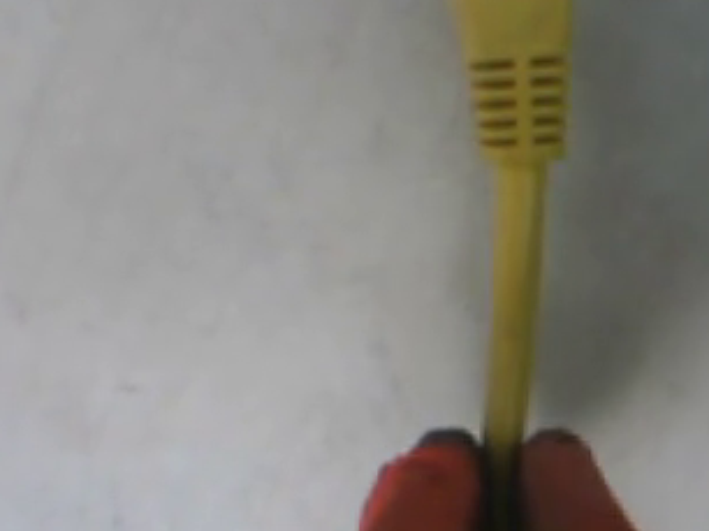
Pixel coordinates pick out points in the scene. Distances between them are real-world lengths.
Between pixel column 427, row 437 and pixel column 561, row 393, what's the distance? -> 0.031 m
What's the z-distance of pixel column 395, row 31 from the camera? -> 0.132 m
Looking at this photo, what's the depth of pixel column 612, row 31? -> 0.130 m
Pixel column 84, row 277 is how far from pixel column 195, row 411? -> 0.021 m
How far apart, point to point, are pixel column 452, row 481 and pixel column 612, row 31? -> 0.059 m
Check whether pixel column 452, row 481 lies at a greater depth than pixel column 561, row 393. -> No
